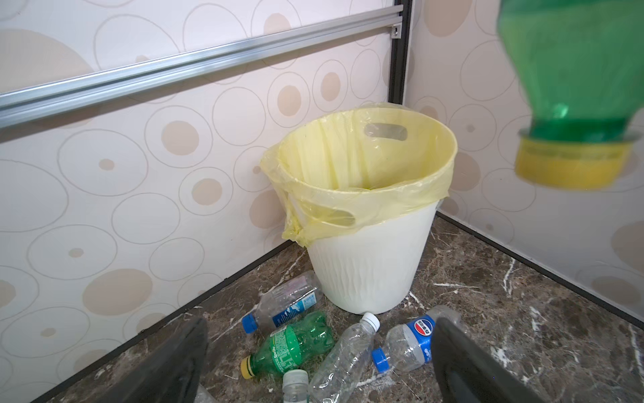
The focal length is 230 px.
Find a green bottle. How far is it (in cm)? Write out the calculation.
Location: (300, 340)
Edge pixels: (241, 371), (329, 327)
Size in pixels = sqrt((329 - 241)^2 + (371 - 327)^2) = 98 px
Physical size: about 16.3 cm
Distance = focal length * physical size / size in pixels = 230 * 16.3 / 98 = 38.3 cm
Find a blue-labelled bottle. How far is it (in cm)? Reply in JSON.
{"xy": [298, 294], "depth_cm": 44.6}
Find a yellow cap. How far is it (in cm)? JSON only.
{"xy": [247, 372], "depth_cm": 37.9}
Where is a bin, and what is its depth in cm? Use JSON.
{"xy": [359, 172], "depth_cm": 51.8}
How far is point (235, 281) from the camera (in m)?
0.55
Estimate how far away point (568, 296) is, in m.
0.42
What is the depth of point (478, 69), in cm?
47.2
